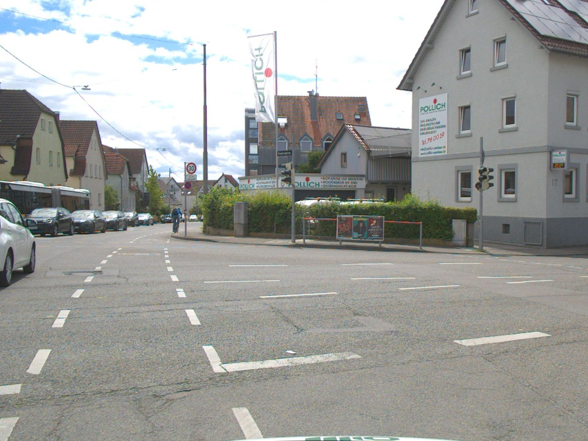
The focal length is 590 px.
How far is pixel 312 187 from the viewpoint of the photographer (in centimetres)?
3547

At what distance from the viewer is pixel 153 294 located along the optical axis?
369 inches

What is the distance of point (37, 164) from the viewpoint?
51.7 meters

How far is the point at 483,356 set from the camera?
6.48m

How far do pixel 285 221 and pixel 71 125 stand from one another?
49.2 metres

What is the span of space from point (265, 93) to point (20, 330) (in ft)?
95.6

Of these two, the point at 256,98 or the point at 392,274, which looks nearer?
the point at 392,274

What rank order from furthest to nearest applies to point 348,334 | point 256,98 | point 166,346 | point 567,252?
point 256,98, point 567,252, point 348,334, point 166,346

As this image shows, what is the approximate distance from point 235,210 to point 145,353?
2299cm

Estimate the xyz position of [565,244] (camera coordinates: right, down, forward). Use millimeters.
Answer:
(12021, 1018, 25791)

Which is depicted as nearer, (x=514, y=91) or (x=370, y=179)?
(x=514, y=91)

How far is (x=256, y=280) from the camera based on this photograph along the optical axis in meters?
11.5

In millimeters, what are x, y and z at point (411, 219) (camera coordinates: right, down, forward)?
(4841, -51, 24199)

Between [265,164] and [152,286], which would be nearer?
[152,286]

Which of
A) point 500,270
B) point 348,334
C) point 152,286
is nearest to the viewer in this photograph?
point 348,334

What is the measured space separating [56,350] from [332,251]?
49.9 feet

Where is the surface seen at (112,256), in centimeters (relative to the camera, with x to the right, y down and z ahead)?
(-498, 95, 1652)

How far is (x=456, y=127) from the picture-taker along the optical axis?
98.7 ft

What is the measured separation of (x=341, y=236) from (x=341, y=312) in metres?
14.9

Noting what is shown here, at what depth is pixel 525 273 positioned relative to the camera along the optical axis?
45.8 feet

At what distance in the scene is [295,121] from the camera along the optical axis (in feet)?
209

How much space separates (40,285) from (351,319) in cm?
547

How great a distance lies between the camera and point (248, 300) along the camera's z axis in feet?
30.0
